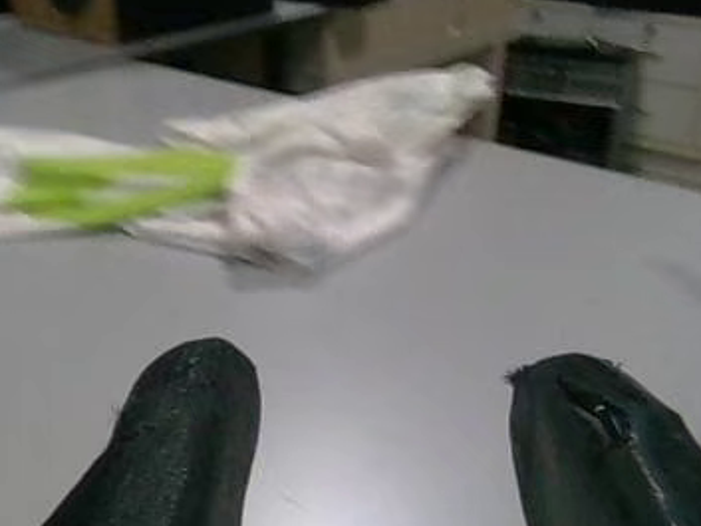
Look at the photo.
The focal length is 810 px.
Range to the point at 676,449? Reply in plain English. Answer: The point at 676,449 lies at roughly 0.072 meters from the camera.
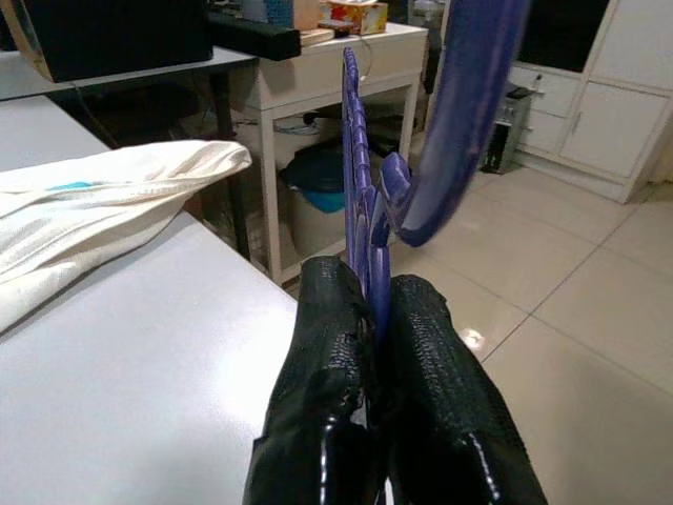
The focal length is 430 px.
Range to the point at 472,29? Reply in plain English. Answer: The point at 472,29 lies at roughly 0.047 meters from the camera.
